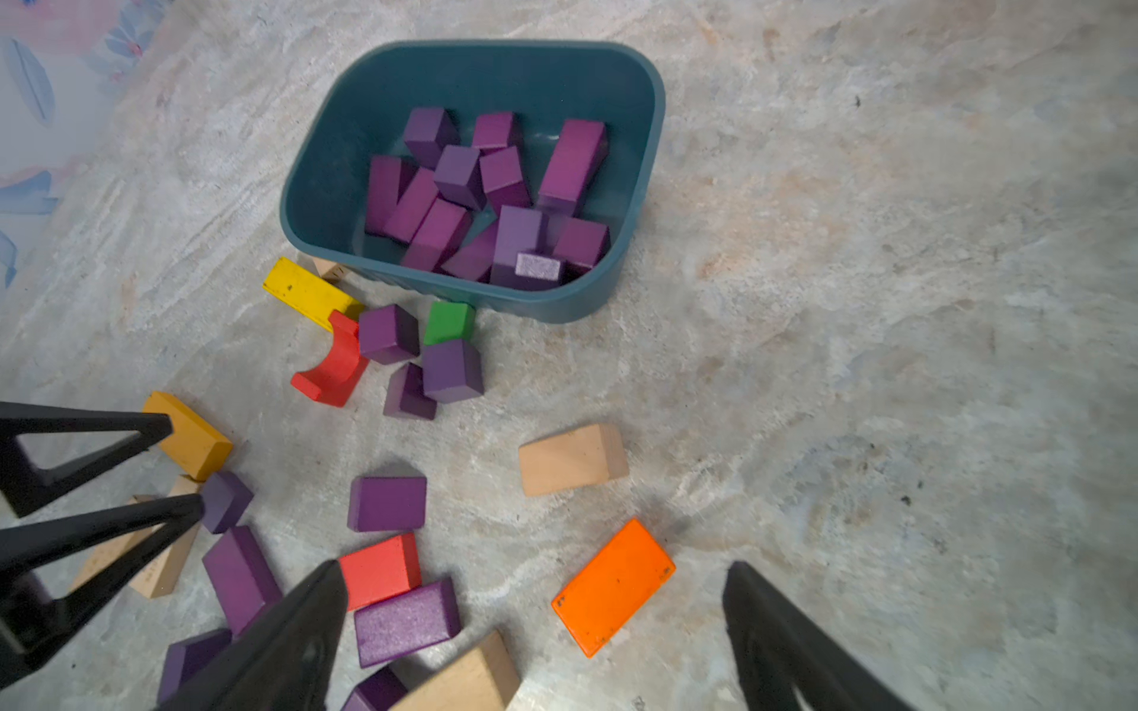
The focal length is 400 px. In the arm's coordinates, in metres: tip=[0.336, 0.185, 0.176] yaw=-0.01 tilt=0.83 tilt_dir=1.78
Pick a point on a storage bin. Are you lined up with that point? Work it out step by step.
Storage bin: at (466, 58)
Going straight down, the gripper lands at: (606, 538)
Offset right in the picture ≈ -0.074 m
Offset up in the picture ≈ 0.287 m
Picture right, in the arm's axes = (cos(yaw), sin(yaw)) = (cos(-0.01), sin(-0.01)) = (1.000, -0.010)
Picture up, in the arm's axes = (-sin(yaw), cos(yaw)) = (0.010, 1.000)
Move = offset right × picture right + offset up × picture up = -0.074 × (1.000, -0.010) + 0.287 × (0.010, 1.000) = (-0.071, 0.288) m
Target = tip + move = (0.336, 0.185) + (-0.071, 0.288) = (0.265, 0.473) m
Distance to move = √((-0.071)² + 0.288²) = 0.297 m
Lined up (within 0.02 m)? 0.297 ≥ 0.02, so no
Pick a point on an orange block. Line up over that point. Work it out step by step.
Orange block: at (614, 586)
Going straight down, the gripper lands at: (606, 538)
Offset right in the picture ≈ 0.005 m
Offset up in the picture ≈ -0.020 m
Picture right, in the arm's axes = (cos(yaw), sin(yaw)) = (cos(-0.01), sin(-0.01)) = (1.000, -0.010)
Picture up, in the arm's axes = (-sin(yaw), cos(yaw)) = (0.010, 1.000)
Move = offset right × picture right + offset up × picture up = 0.005 × (1.000, -0.010) + (-0.020) × (0.010, 1.000) = (0.005, -0.020) m
Target = tip + move = (0.336, 0.185) + (0.005, -0.020) = (0.341, 0.165) m
Distance to move = √(0.005² + (-0.020)²) = 0.021 m
Lined up before the move (within 0.02 m)? 0.021 ≥ 0.02, so no
